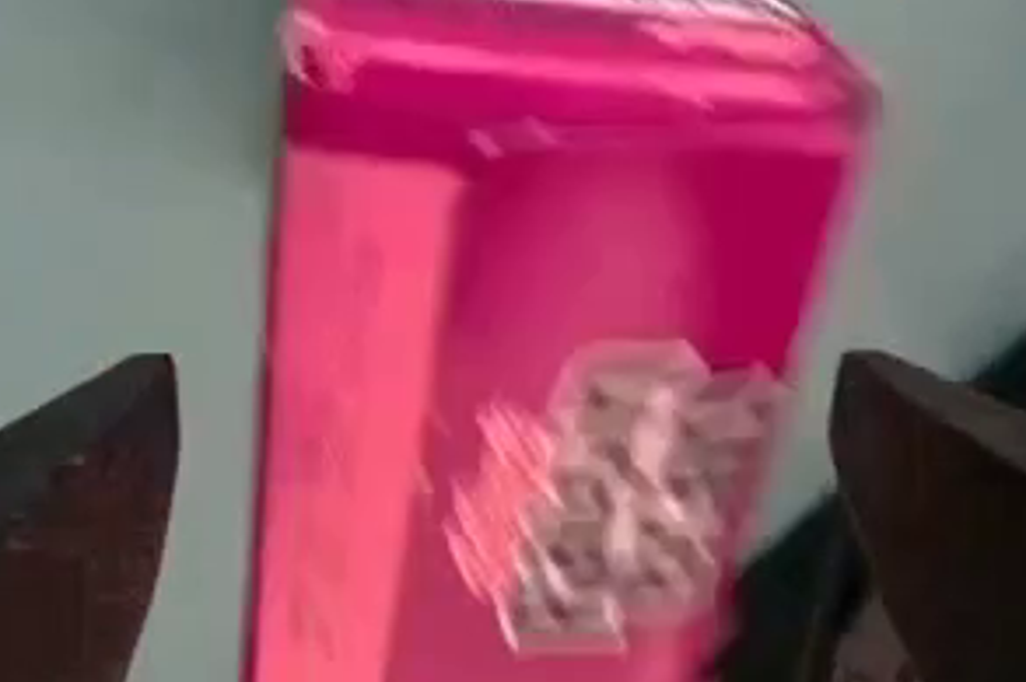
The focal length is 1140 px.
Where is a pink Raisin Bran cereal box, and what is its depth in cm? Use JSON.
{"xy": [579, 117], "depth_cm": 7.5}
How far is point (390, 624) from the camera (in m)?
0.094
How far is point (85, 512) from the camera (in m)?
0.083
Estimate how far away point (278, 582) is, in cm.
9.1
